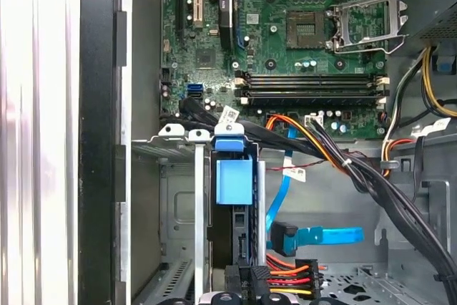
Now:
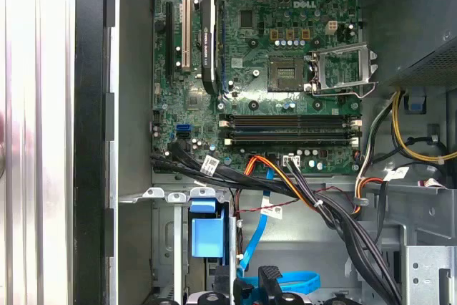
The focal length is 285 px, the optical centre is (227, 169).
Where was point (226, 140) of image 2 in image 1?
[242, 99]
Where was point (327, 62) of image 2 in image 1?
[350, 18]
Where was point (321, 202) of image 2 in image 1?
[350, 161]
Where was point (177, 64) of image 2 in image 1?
[188, 18]
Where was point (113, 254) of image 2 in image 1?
[125, 199]
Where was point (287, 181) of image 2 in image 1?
[312, 138]
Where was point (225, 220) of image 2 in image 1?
[253, 164]
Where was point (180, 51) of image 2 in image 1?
[192, 4]
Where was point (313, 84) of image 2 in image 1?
[335, 41]
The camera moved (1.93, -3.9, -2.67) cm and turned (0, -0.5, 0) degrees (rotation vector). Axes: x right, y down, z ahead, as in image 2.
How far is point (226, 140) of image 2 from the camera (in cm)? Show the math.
In image 1: (242, 99)
Lens distortion: small
Without the rotation = (242, 99) rotated by (0, 0.5, 0) degrees = (244, 99)
Shift in y = 99 - 140 = -41 px
Pixels from centre = 99 - 169 = -70 px
Depth = (focal length * move down - pixels from centre * move ahead) / shift = (285 * (-3.9) - (-70) * (-2.67)) / (-41) = (-1111.5 - 186.9) / (-41) = -1298.4 / (-41) = 31.7 cm
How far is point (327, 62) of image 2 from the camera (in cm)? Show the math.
In image 1: (350, 18)
Lens distortion: small
Without the rotation = (350, 18) rotated by (0, 0.5, 0) degrees = (353, 17)
Shift in y = 17 - 62 = -45 px
Pixels from centre = 17 - 169 = -152 px
Depth = (focal length * move down - pixels from centre * move ahead) / shift = (285 * (-3.9) - (-152) * (-2.67)) / (-45) = (-1111.5 - 405.84) / (-45) = -1517.34 / (-45) = 33.7 cm
